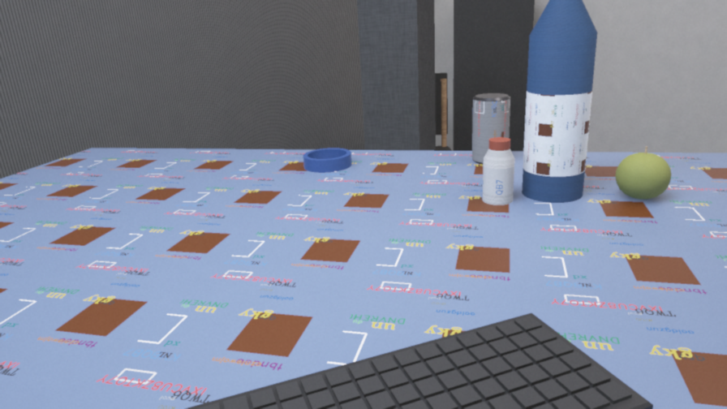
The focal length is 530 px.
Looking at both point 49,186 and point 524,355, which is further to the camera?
point 49,186

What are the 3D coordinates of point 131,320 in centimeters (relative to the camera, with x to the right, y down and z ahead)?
(-22.9, 11.5, 52.3)

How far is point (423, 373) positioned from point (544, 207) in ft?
1.427

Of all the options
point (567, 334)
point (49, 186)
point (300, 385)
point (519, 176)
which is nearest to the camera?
point (300, 385)

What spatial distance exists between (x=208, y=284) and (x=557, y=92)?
1.683 feet

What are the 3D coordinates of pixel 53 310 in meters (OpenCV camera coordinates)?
(-0.322, 0.110, 0.550)

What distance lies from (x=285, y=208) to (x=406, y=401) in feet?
1.591

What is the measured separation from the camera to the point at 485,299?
523mm

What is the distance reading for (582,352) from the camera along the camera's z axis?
413 mm

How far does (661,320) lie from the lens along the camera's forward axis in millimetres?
472

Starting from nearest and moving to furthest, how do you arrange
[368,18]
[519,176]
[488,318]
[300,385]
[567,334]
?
[300,385]
[567,334]
[488,318]
[519,176]
[368,18]

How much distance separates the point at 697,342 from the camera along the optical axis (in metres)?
0.441

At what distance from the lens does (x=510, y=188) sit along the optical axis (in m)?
0.769

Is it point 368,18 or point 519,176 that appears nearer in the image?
point 519,176

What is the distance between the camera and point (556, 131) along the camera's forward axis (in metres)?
0.734

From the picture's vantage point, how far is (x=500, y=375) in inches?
15.30

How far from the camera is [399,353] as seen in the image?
420 millimetres

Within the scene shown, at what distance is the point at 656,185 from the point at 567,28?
0.248 meters

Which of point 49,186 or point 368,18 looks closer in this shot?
point 49,186

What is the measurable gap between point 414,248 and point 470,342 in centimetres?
22.6

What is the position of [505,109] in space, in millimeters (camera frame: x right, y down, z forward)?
(253, -168, 939)

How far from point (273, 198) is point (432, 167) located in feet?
0.998

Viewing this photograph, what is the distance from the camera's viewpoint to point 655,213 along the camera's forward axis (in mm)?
711
